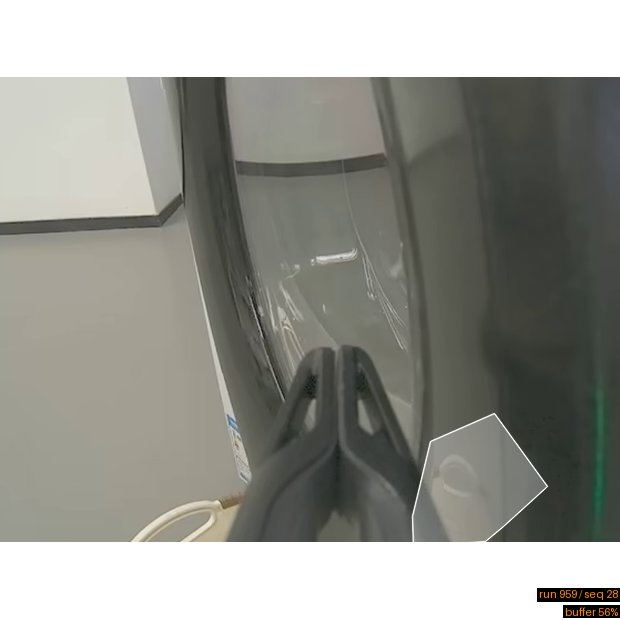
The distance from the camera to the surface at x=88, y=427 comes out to 83.6 cm.
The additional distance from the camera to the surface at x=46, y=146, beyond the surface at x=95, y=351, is 53.3 cm.
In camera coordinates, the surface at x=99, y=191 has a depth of 157.3 cm.
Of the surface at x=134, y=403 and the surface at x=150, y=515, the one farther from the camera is the surface at x=134, y=403.
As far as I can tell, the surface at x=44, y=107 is 150.9 cm from the camera.
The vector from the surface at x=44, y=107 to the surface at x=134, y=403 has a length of 108.2 cm.
